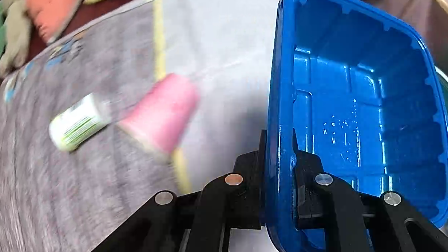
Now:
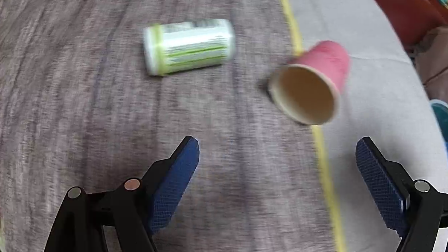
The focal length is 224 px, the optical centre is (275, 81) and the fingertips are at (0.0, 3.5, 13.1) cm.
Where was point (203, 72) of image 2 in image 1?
[98, 136]
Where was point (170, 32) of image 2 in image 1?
[62, 119]
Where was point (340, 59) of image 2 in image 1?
[169, 95]
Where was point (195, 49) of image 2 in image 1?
[75, 127]
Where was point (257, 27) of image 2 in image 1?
[131, 78]
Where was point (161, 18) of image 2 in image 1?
[73, 100]
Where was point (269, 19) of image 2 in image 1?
[142, 65]
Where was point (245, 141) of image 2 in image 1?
[124, 187]
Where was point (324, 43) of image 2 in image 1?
[163, 80]
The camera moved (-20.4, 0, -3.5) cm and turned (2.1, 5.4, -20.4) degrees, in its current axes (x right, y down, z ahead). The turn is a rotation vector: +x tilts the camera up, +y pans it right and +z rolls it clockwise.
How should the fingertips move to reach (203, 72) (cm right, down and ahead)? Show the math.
Match in image 1: (98, 136)
Lens distortion: too large to triangulate
Depth ≈ 24.1 cm
Right of the camera ≈ -8.1 cm
Down from the camera ≈ -0.9 cm
Offset = (right, down, depth) - fingertips = (-8.1, -0.9, 24.1) - (0.0, 3.5, 13.1) = (-8.1, -4.4, 11.0) cm
If I closed now, would that point be between the fingertips? no
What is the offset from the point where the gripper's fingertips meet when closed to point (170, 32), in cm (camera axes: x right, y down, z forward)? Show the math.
Match in image 1: (62, 119)
Lens distortion: too large to triangulate
Depth ≈ 19.6 cm
Right of the camera ≈ -10.2 cm
Down from the camera ≈ -4.7 cm
Offset = (right, down, depth) - fingertips = (-10.2, -4.7, 19.6) - (0.0, 3.5, 13.1) = (-10.2, -8.2, 6.5) cm
If I closed now, would that point be between the fingertips? no
